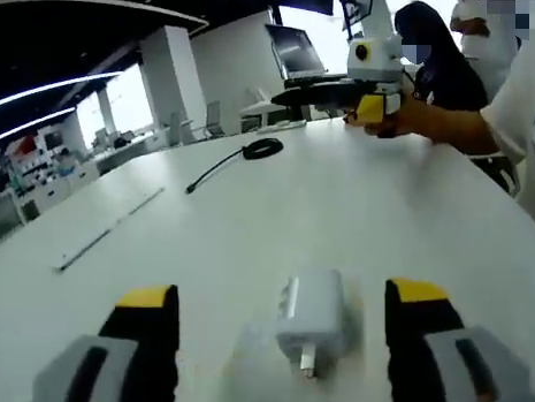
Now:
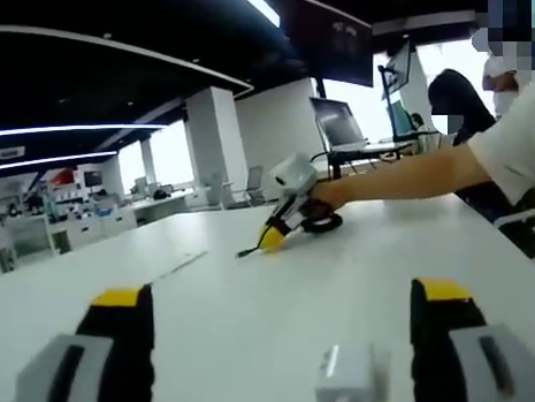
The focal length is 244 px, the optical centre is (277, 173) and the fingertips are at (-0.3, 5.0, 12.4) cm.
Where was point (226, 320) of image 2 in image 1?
[184, 257]
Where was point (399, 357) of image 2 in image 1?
[371, 291]
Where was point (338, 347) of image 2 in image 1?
[299, 278]
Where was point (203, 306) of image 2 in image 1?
[161, 245]
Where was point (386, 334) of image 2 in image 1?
[355, 268]
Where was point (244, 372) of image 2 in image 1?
[204, 314]
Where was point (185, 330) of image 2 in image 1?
[145, 272]
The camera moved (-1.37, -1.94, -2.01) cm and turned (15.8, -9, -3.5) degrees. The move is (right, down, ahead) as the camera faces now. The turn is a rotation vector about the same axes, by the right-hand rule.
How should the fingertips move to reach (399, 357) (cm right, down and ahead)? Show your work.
Same point in image 1: (371, 291)
Lens distortion: too large to triangulate
Depth ~ 13.3 cm
Right of the camera ~ 9.8 cm
Down from the camera ~ 14.6 cm
Offset = (right, down, depth) - fingertips = (9.8, 14.6, 13.3) - (-0.3, 5.0, 12.4) = (10.1, 9.6, 0.9) cm
If I closed now, would that point be between the fingertips? no
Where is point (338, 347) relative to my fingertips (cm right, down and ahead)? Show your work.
Same point in image 1: (299, 278)
Lens distortion: too large to triangulate
Depth ~ 13.6 cm
Right of the camera ~ 4.3 cm
Down from the camera ~ 12.3 cm
Offset = (right, down, depth) - fingertips = (4.3, 12.3, 13.6) - (-0.3, 5.0, 12.4) = (4.6, 7.3, 1.2) cm
If I closed now, would that point be between the fingertips? no
